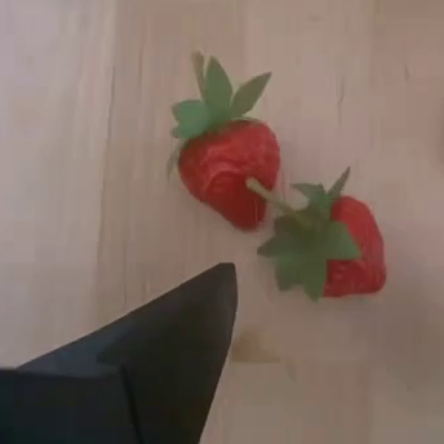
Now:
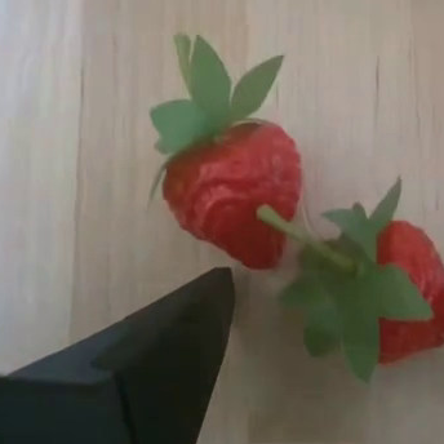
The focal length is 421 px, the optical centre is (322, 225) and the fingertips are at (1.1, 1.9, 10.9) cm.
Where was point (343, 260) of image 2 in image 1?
[305, 220]
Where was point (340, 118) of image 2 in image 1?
[311, 121]
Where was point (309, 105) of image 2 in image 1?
[288, 110]
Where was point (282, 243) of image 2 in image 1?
[263, 209]
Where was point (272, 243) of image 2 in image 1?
[256, 209]
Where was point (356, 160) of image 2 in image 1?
[322, 154]
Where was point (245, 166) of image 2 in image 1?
[239, 150]
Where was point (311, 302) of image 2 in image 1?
[280, 252]
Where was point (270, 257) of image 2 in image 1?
[253, 221]
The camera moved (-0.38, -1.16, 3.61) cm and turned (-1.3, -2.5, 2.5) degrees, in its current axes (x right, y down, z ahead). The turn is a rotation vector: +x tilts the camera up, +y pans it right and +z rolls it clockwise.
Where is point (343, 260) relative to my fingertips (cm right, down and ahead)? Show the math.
In image 1: (305, 220)
Lens distortion: small
Corrected for the turn = (305, 220) rotated by (1.3, 2.5, -2.5) degrees = (323, 211)
Shift in y = 211 - 260 = -49 px
Pixels from centre = 211 - 225 = -14 px
Depth = (focal length * move down - pixels from centre * move ahead) / shift = (421 * (-1.16) - (-14) * 3.61) / (-49) = (-488.36 - (-50.54)) / (-49) = -437.82 / (-49) = 8.9 cm
Right of the camera = (x - centre x) * depth / focal length = (343 - 322) * 8.9 / 421 = 0.4 cm
Down from the camera = (y - centre y) * depth / focal length = (260 - 225) * 8.9 / 421 = 0.7 cm
From the fingertips = (right, down, depth) - fingertips = (0.4, 0.7, 8.9) - (1.1, 1.9, 10.9) = (-0.7, -1.2, -2.0) cm
Between the fingers? maybe
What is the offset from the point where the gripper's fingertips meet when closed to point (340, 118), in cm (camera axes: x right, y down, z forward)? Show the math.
In image 1: (311, 121)
Lens distortion: small
Corrected for the turn = (311, 121) rotated by (1.3, 2.5, -2.5) degrees = (325, 111)
Shift in x = 325 - 340 = -15 px
Pixels from centre = 325 - 322 = 3 px
Depth = (focal length * move right - pixels from centre * move ahead) / shift = (421 * (-0.38) - 3 * 3.61) / (-15) = (-159.98 - 10.83) / (-15) = -170.81 / (-15) = 11.4 cm
Right of the camera = (x - centre x) * depth / focal length = (340 - 322) * 11.4 / 421 = 0.5 cm
Down from the camera = (y - centre y) * depth / focal length = (118 - 225) * 11.4 / 421 = -2.9 cm
From the fingertips = (right, down, depth) - fingertips = (0.5, -2.9, 11.4) - (1.1, 1.9, 10.9) = (-0.6, -4.8, 0.5) cm
Between the fingers? no
